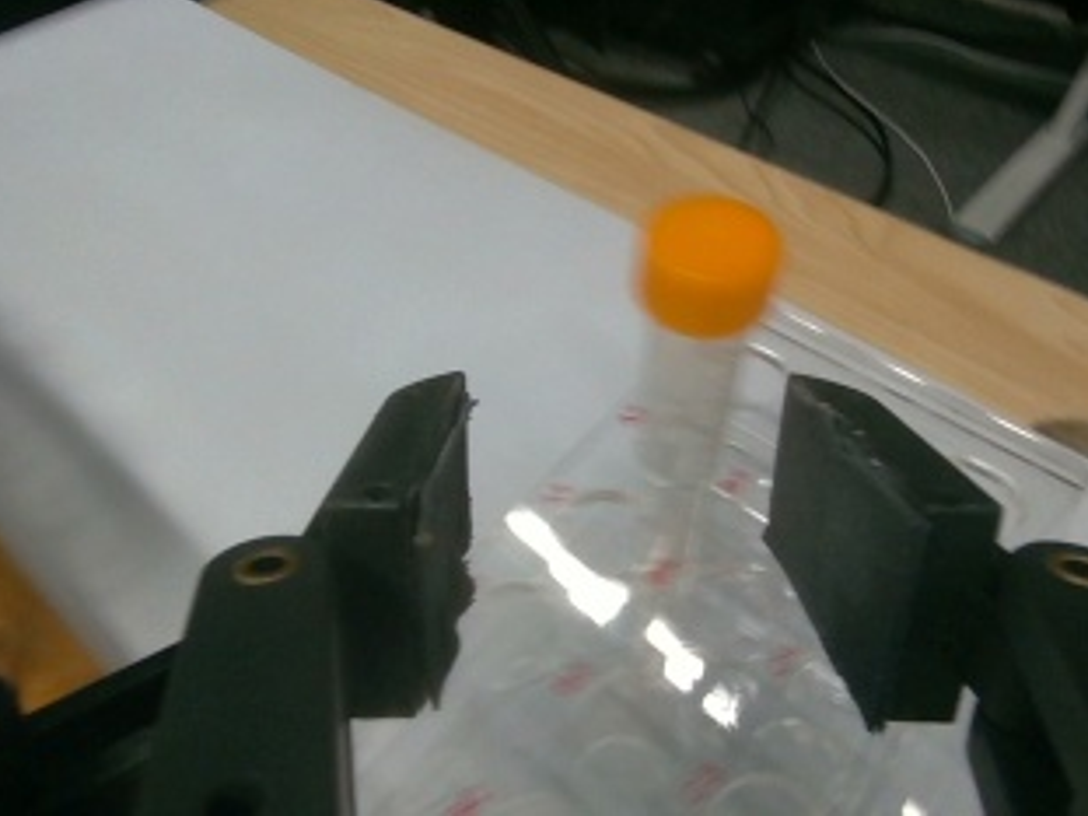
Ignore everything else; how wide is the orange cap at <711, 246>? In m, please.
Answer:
About 0.019 m.
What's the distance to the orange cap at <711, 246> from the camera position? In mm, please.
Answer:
Close to 107 mm.
